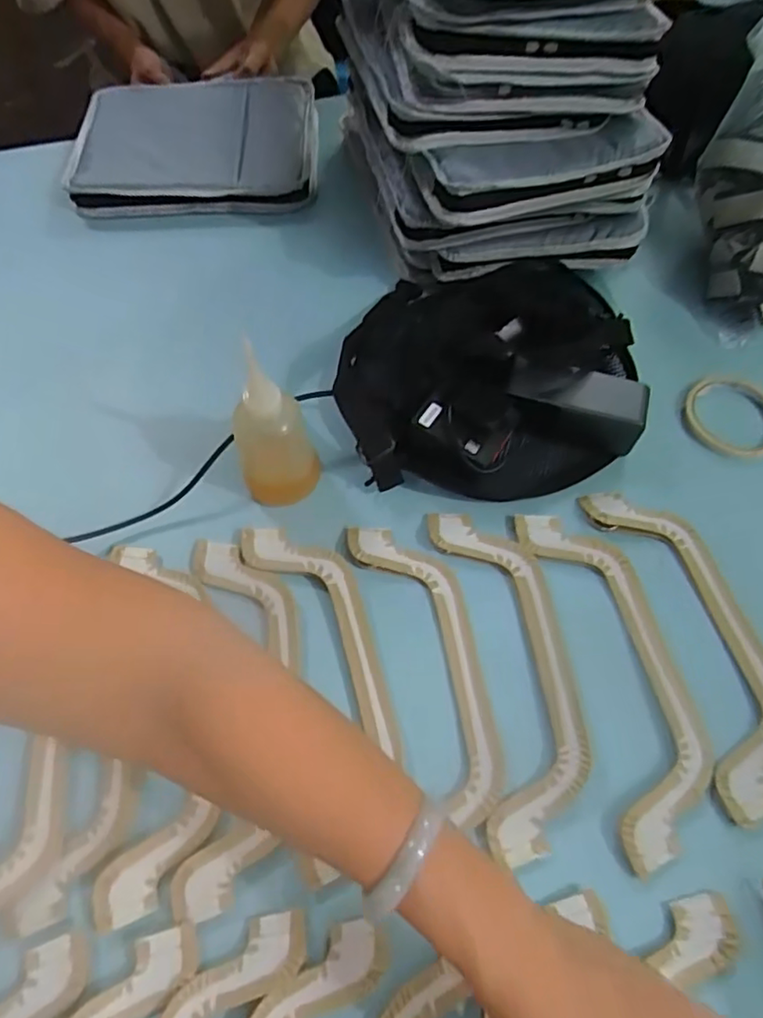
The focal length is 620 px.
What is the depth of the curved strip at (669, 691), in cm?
47.7
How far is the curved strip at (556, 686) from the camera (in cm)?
47.3
